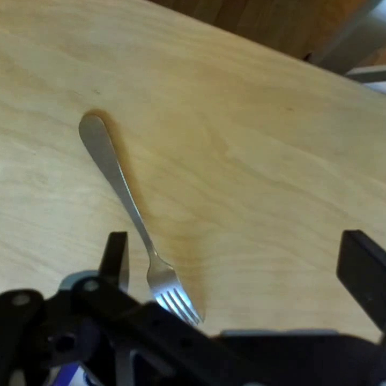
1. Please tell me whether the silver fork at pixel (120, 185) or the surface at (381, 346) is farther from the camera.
silver fork at pixel (120, 185)
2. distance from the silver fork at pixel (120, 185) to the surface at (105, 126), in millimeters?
52
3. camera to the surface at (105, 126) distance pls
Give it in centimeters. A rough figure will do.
33
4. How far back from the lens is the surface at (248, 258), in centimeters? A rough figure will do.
35
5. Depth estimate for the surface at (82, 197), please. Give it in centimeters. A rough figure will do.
35
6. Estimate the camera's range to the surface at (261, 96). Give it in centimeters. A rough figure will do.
32
